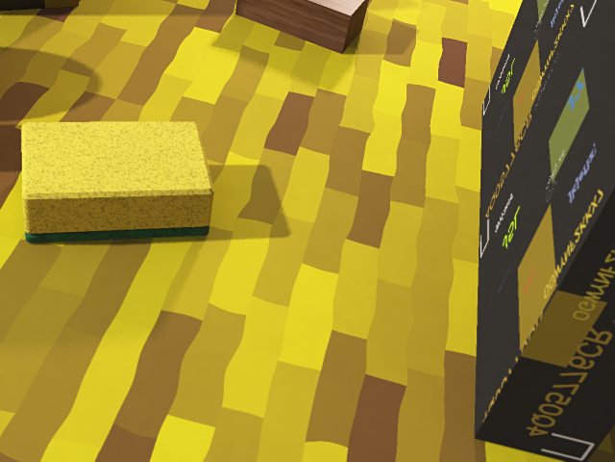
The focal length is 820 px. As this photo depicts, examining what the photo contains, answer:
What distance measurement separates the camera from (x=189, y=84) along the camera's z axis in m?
0.555

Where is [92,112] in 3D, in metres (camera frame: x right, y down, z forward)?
(-0.135, -0.074, 0.515)

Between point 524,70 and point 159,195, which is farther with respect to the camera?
point 524,70

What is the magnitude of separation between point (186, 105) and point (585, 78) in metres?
0.274

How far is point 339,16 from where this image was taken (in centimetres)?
60.1

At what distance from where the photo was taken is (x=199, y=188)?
1.408 ft

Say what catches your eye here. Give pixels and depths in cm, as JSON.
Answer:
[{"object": "sponge", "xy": [114, 181], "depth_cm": 42.2}]

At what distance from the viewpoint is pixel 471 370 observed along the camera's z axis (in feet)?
1.363

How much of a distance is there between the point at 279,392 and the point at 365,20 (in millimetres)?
376

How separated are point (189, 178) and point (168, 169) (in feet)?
0.041

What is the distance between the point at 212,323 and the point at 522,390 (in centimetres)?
15.1

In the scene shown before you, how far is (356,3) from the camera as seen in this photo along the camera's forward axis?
2.009 feet

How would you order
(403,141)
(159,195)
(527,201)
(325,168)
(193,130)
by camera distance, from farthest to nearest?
(403,141), (325,168), (193,130), (159,195), (527,201)

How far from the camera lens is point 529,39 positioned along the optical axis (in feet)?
1.593

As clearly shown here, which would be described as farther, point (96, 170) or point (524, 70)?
point (524, 70)

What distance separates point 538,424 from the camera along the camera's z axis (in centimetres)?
37.0

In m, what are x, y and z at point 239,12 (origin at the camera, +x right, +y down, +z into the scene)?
(-0.052, -0.168, 0.632)

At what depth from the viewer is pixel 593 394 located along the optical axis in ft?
1.148
